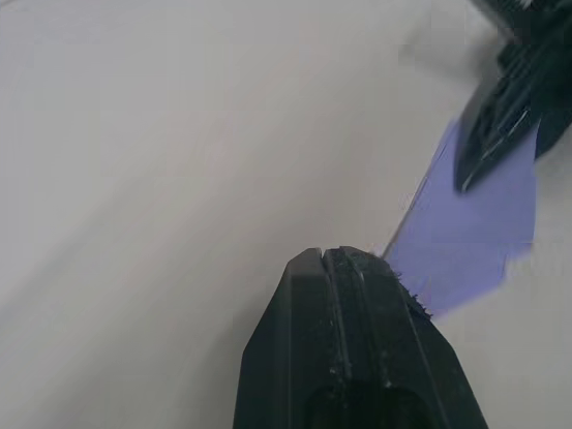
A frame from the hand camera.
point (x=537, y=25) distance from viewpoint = 17.7cm
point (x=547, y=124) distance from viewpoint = 17.6cm
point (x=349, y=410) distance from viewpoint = 5.5cm
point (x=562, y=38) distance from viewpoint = 16.8cm
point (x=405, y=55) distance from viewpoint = 24.7cm
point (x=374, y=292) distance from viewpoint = 6.7cm
